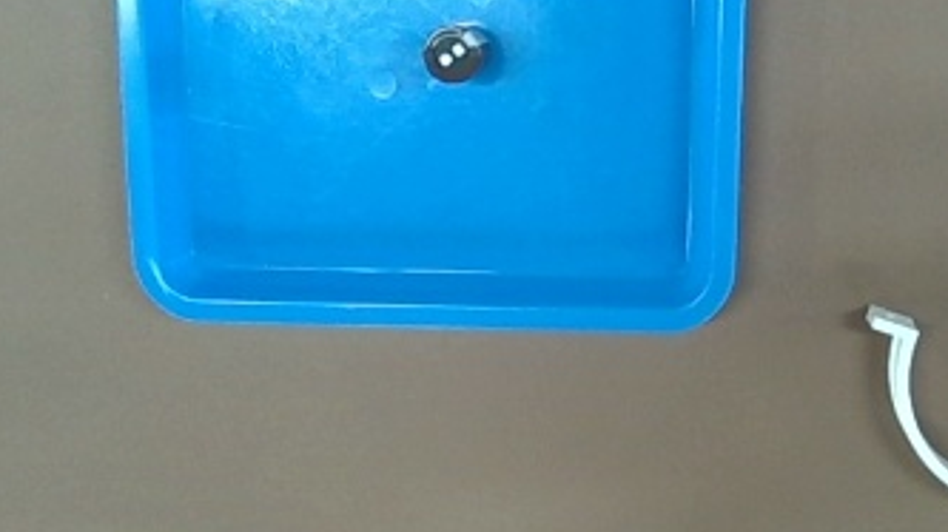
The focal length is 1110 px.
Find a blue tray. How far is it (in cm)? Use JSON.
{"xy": [331, 177], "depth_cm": 62.8}
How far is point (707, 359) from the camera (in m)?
0.638
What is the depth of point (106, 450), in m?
0.663
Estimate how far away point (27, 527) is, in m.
0.674
